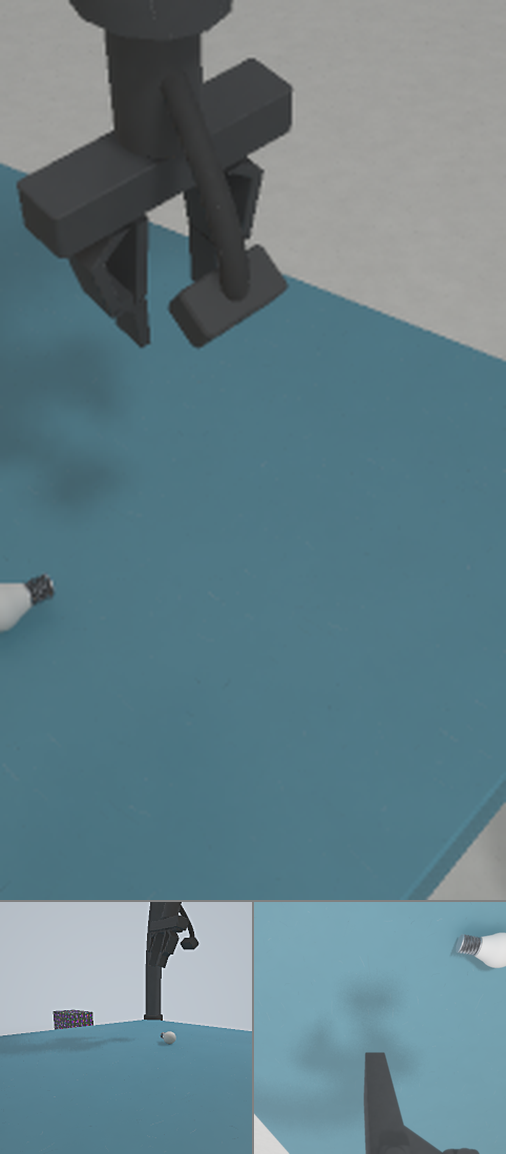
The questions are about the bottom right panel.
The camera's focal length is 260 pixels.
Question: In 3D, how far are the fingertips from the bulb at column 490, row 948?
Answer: approx 20.9cm

